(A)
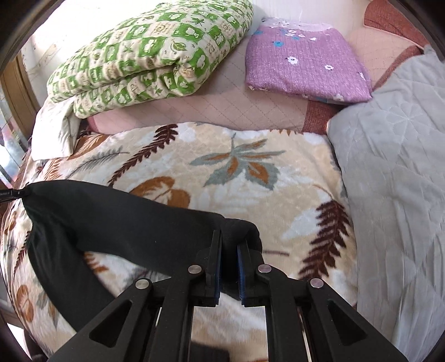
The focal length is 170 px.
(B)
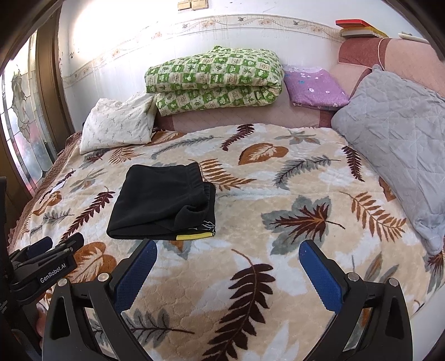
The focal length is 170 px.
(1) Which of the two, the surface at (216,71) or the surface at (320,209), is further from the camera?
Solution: surface at (216,71)
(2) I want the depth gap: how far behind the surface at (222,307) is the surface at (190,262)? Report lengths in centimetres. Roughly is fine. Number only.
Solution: 6
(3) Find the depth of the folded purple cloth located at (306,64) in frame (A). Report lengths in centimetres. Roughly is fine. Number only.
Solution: 24
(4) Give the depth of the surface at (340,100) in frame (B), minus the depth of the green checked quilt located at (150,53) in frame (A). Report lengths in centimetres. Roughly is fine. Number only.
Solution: 33
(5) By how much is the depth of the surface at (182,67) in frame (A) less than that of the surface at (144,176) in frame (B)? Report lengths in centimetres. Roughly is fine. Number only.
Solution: 9
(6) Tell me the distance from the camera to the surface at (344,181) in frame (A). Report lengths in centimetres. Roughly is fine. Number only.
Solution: 25
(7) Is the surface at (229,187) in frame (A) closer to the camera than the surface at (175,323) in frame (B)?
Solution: No.
